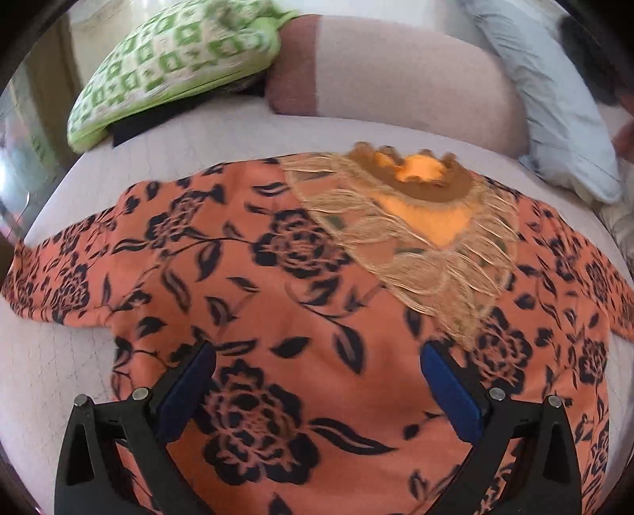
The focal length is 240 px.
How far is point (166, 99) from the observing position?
0.269 metres

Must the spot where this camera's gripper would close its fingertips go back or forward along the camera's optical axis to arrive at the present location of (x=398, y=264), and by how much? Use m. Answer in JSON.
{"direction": "forward", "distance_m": 0.038}

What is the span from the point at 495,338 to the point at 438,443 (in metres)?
0.087

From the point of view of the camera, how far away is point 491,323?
0.473ft

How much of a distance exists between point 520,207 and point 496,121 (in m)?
0.234

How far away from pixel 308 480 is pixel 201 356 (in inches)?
3.32

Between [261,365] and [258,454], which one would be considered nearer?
[258,454]

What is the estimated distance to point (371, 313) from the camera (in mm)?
148

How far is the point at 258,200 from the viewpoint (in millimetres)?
194

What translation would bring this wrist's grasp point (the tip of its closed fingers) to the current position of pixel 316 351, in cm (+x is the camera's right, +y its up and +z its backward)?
(0.0, -1.0, -0.3)

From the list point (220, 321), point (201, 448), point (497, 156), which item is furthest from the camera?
point (497, 156)

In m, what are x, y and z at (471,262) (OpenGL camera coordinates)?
(0.128, 0.008, -0.172)

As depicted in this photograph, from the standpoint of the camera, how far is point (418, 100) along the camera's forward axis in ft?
1.025

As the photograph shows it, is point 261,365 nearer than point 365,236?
Yes

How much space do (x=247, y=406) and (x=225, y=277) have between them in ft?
0.282

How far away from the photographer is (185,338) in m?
0.131

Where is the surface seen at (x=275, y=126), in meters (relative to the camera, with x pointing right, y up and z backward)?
(-0.061, 0.216, -0.312)

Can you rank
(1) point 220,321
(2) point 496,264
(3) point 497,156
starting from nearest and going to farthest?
(1) point 220,321
(2) point 496,264
(3) point 497,156

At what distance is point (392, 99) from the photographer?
0.320m

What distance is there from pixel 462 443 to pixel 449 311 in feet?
0.299

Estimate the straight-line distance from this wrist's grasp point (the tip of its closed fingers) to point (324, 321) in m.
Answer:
0.014

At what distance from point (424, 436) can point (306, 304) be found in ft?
0.358

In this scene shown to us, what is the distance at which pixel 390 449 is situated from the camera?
10.2cm

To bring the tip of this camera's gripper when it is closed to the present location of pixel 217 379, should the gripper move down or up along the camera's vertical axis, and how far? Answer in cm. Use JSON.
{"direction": "down", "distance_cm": 2.6}

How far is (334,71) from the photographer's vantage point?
300 mm

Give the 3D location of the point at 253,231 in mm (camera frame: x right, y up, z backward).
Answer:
(-48, 31, -180)

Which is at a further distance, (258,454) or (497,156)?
(497,156)
